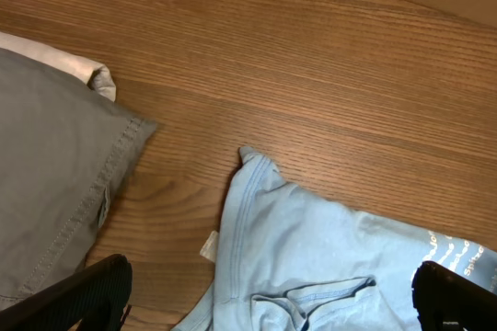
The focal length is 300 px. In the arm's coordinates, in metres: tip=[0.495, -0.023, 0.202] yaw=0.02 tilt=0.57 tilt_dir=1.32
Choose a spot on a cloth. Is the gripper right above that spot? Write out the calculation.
Cloth: at (319, 260)
Spot straight below the gripper: (238, 220)
Offset right in the image ≈ 0.080 m
Offset up in the image ≈ -0.040 m
Image right, in the arm's axes = (cos(yaw), sin(yaw)) = (cos(0.02), sin(0.02)) = (1.000, 0.020)
Image up, in the arm's axes = (-sin(yaw), cos(yaw)) = (-0.020, 1.000)
Move = offset right · image right + offset up · image up = 0.080 · (1.000, 0.020) + (-0.040) · (-0.020, 1.000) = (0.081, -0.038) m
New position = tip + move = (0.495, -0.023) + (0.081, -0.038) = (0.576, -0.061) m
Distance to move = √(0.081² + (-0.038)²) = 0.089 m
Lined up (within 0.02 m)? 0.089 ≥ 0.02, so no
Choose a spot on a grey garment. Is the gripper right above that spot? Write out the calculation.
Grey garment: at (62, 138)
Spot straight below the gripper: (238, 220)
Offset right in the image ≈ -0.133 m
Offset up in the image ≈ 0.064 m
Image right, in the arm's axes = (cos(yaw), sin(yaw)) = (cos(0.02), sin(0.02)) = (1.000, 0.020)
Image up, in the arm's axes = (-sin(yaw), cos(yaw)) = (-0.020, 1.000)
Move = offset right · image right + offset up · image up = -0.133 · (1.000, 0.020) + 0.064 · (-0.020, 1.000) = (-0.134, 0.061) m
New position = tip + move = (0.495, -0.023) + (-0.134, 0.061) = (0.361, 0.038) m
Distance to move = √((-0.134)² + 0.061²) = 0.147 m
Lined up (within 0.02 m)? 0.147 ≥ 0.02, so no
